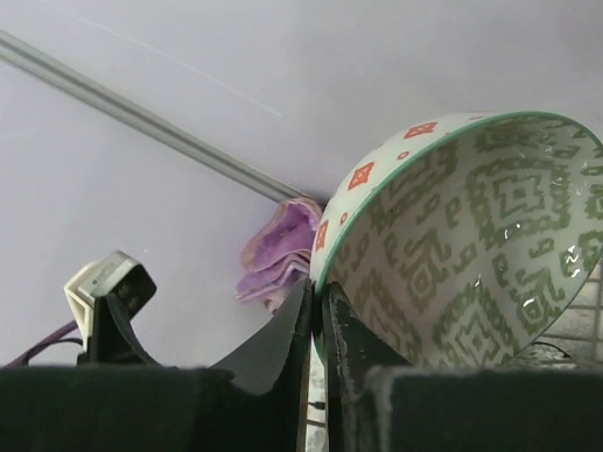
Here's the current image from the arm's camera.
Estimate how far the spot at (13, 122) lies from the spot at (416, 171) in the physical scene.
69.7 cm

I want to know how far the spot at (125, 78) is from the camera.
66.9 cm

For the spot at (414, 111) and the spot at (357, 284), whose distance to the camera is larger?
The spot at (414, 111)

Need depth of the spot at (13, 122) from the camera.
67.4 cm

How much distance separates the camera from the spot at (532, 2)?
34.2 cm

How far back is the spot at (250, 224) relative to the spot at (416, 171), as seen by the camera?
69.9 cm

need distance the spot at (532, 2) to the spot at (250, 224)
61.3 cm

